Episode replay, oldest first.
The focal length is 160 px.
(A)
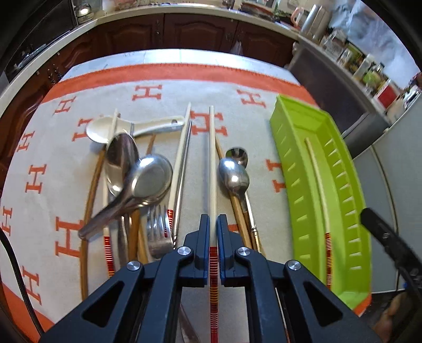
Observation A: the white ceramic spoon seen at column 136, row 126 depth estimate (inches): 7.2
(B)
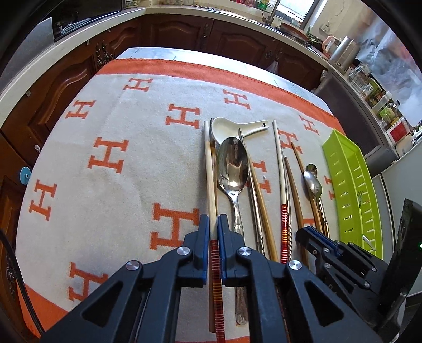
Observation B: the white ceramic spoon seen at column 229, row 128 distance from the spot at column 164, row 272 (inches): 7.5
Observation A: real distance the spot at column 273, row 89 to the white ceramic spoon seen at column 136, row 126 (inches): 11.0
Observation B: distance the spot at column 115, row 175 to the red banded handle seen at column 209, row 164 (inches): 4.1
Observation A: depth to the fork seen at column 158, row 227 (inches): 5.1
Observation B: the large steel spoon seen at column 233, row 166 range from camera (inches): 6.8
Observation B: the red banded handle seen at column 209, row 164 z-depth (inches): 6.8
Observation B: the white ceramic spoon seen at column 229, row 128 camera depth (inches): 8.3
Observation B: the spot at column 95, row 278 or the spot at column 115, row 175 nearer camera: spot at column 95, row 278
